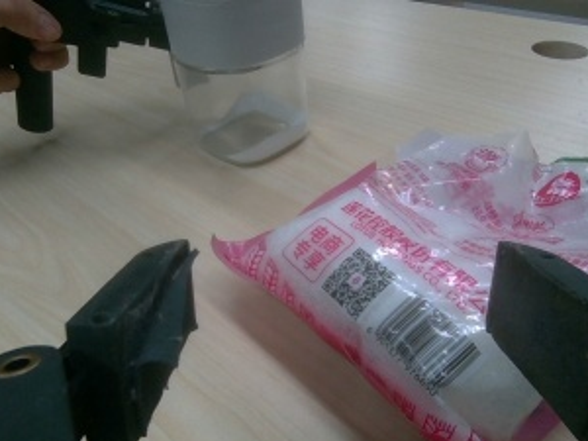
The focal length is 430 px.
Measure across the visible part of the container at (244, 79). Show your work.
True size ~ 8.2 cm
Edge pixels: (177, 83), (304, 77)
Size in pixels = sqrt((304 - 177)**2 + (83 - 77)**2) = 127 px
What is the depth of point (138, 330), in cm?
7.0
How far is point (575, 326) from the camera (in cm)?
7.4
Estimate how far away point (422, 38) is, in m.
0.452
